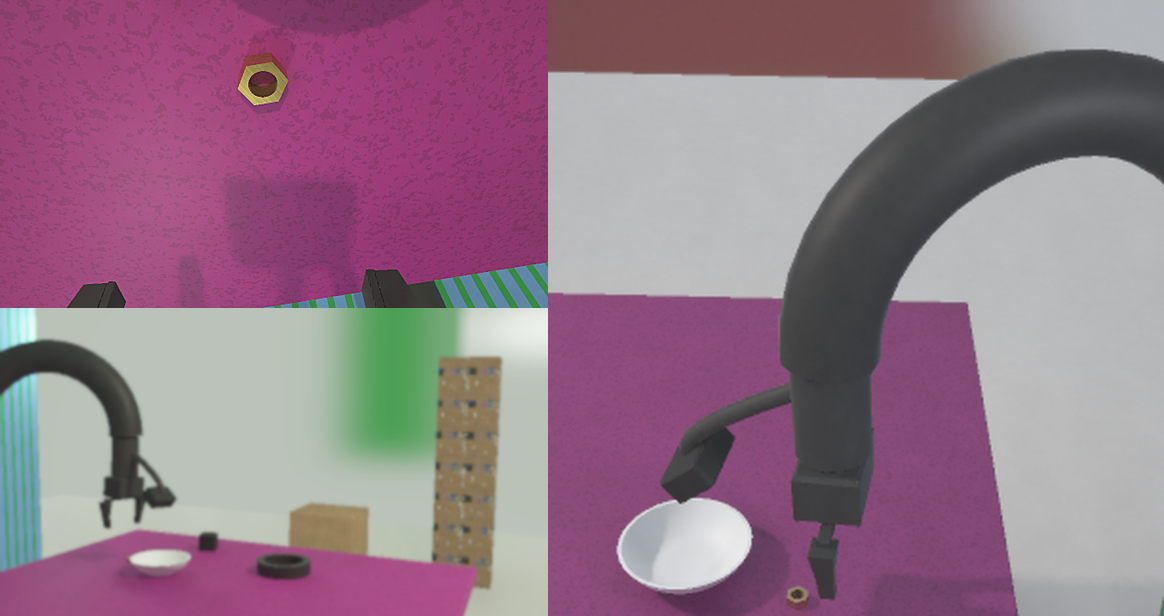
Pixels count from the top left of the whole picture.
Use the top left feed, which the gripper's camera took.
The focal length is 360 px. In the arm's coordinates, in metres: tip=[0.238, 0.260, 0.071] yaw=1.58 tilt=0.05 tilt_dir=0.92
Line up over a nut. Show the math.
Nut: pixel (263, 91)
Going straight down, the gripper lands at: (241, 147)
Error right in the image ≈ 0.011 m
Error up in the image ≈ 0.030 m
Image right, in the arm's axes = (cos(yaw), sin(yaw)) = (cos(1.58), sin(1.58)) = (-0.009, 1.000)
Image up, in the arm's axes = (-sin(yaw), cos(yaw)) = (-1.000, -0.009)
Move = error right * image right + error up * image up = 0.011 * (-0.009, 1.000) + 0.030 * (-1.000, -0.009) = (-0.030, 0.011) m
Goal = tip + move = (0.238, 0.260) + (-0.030, 0.011) = (0.208, 0.271) m
Length of the move = sqrt((-0.030)^2 + 0.011^2) = 0.032 m
Lined up before moving (within 0.02 m)? 0.032 >= 0.02, so no
